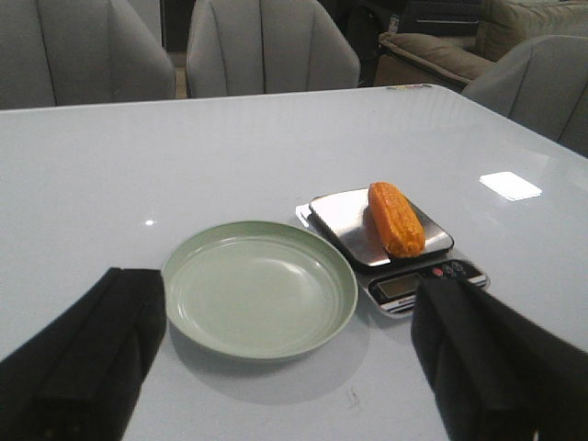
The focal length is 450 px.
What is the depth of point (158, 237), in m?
0.54
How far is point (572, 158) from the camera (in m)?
0.86
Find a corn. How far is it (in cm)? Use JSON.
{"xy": [401, 231], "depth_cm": 47.2}
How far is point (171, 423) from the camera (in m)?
0.35
